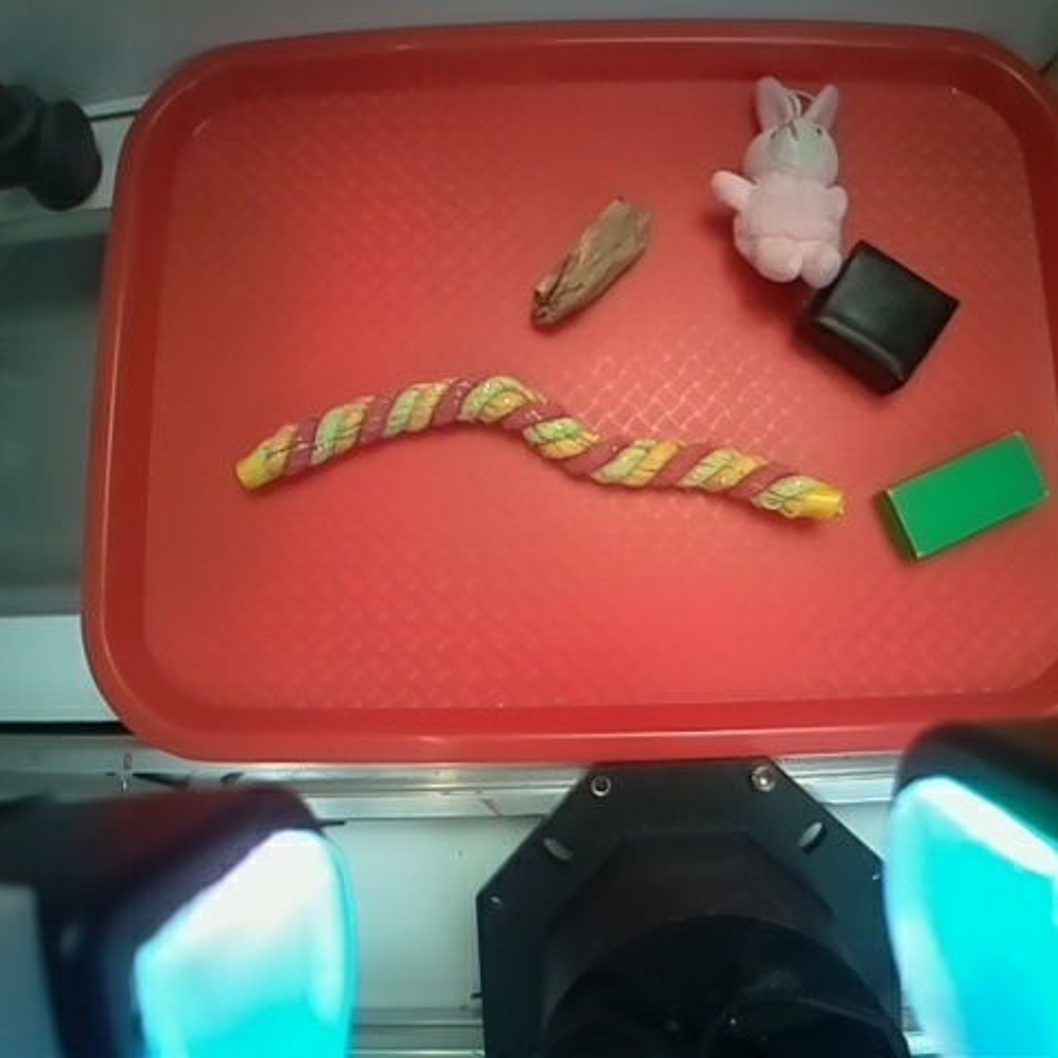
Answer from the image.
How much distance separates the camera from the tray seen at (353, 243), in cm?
Estimated at 29.9 cm.
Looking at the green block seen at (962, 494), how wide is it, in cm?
Around 3.3 cm across.
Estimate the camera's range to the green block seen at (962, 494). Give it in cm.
29.0 cm from the camera.
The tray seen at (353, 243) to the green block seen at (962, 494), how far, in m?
I'd say 0.271 m.
